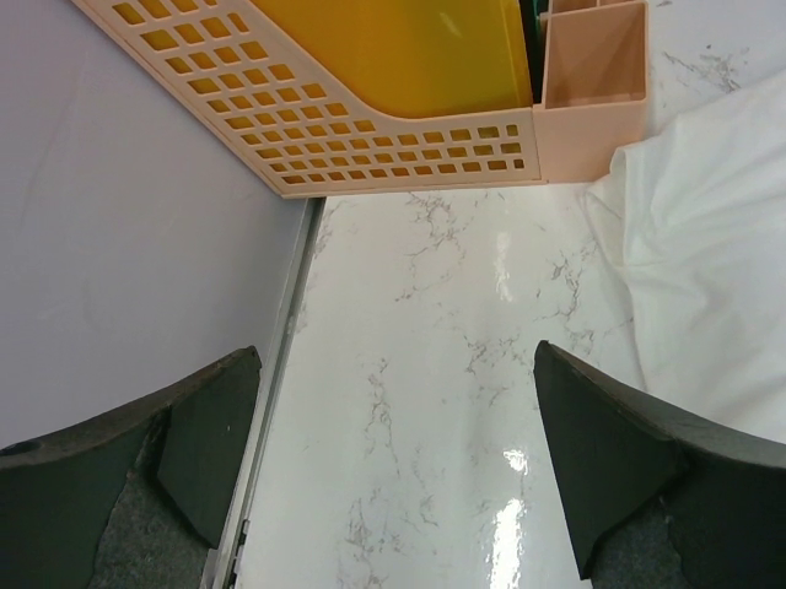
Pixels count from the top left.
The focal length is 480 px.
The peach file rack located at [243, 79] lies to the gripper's left.
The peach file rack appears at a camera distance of 326 mm.
